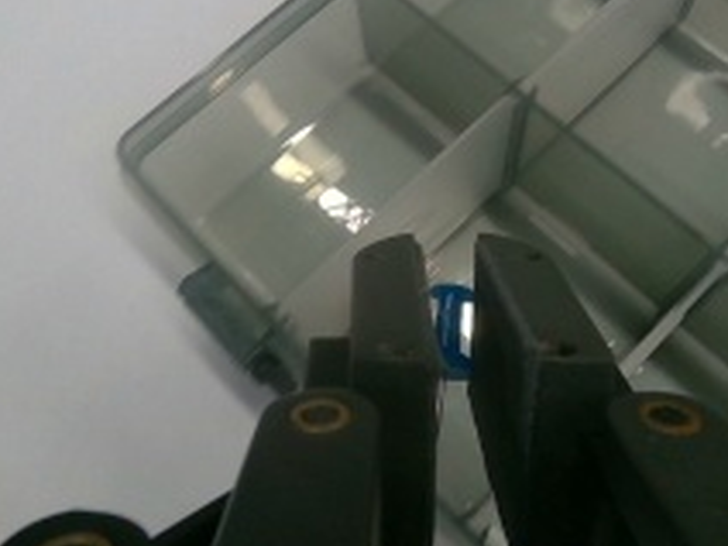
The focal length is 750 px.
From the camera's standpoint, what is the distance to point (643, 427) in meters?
0.07

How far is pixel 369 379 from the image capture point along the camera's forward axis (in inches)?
3.02

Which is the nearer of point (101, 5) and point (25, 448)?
point (25, 448)

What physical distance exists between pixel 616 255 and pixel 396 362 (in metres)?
0.10

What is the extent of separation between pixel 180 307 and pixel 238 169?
36mm

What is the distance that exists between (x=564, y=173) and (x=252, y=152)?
0.07 meters

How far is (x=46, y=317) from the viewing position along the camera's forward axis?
0.18 meters

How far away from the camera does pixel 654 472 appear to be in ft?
0.21

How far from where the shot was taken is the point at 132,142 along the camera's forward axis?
14.6 centimetres

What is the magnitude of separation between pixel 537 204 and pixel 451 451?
0.06 m

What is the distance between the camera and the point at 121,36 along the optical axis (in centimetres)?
20.4

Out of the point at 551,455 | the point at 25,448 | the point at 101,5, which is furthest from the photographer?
the point at 101,5

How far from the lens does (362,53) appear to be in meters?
0.19

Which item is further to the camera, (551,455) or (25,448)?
(25,448)

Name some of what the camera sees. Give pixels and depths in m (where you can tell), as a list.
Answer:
- box (681,115): 0.179 m
- small blue ring (448,324)

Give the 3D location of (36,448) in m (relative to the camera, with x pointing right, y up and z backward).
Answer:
(-0.075, -0.040, -0.171)

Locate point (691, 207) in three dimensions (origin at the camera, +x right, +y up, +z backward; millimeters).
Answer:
(76, 15, -172)

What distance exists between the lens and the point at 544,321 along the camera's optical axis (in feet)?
0.27
